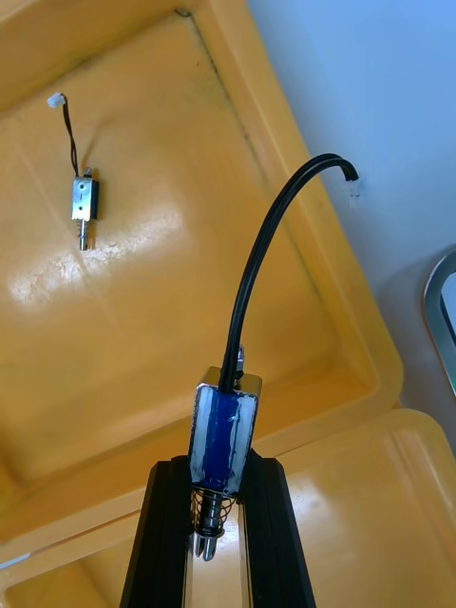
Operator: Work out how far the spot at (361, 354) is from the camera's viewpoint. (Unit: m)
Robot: 0.225 meters
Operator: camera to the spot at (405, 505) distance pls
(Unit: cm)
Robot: 30.8 centimeters
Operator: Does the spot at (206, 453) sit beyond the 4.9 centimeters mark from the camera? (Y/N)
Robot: Y
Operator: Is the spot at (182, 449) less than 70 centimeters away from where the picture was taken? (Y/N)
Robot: Y
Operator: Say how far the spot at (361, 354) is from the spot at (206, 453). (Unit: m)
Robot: 0.157 meters
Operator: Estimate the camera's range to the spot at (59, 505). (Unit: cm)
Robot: 27.3 centimeters
